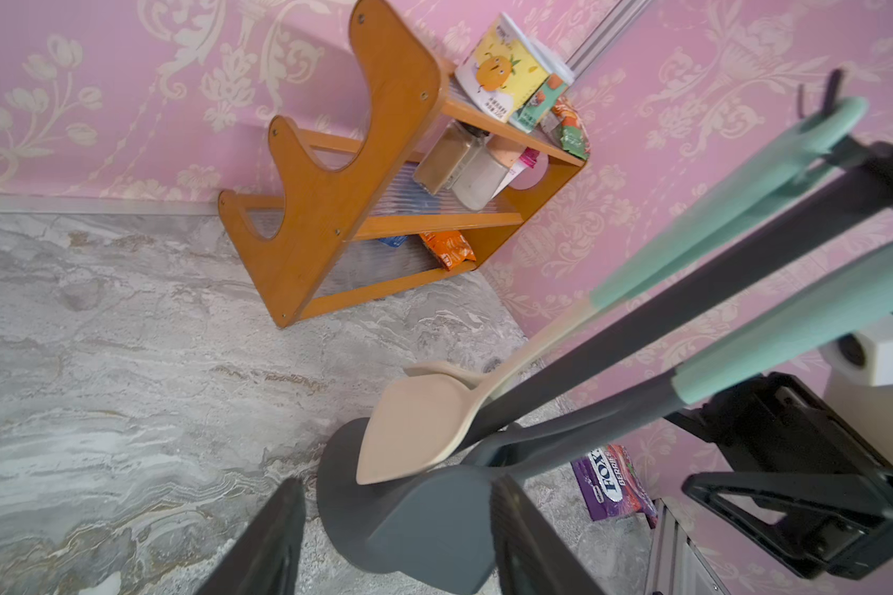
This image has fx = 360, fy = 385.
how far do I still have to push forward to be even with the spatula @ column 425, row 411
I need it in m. Around 0.149 m.
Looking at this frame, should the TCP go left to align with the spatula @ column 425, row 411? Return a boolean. False
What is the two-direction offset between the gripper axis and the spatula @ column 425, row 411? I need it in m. Right: 0.021 m / down: 0.119 m.
